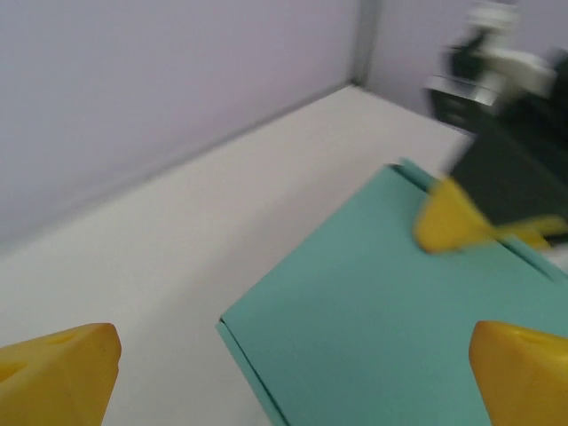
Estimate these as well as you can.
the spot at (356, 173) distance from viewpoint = 52.4cm
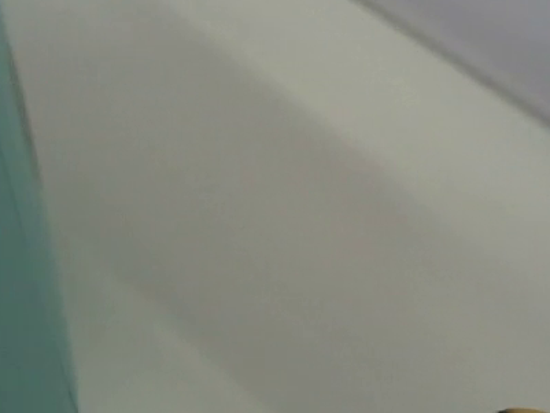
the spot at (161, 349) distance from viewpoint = 27.1cm
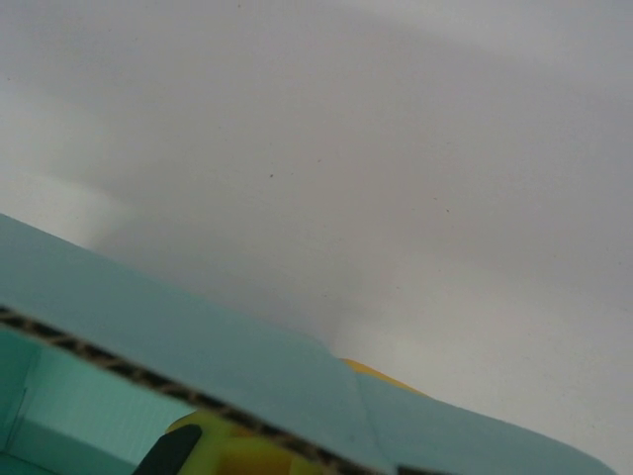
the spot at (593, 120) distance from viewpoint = 20.9cm
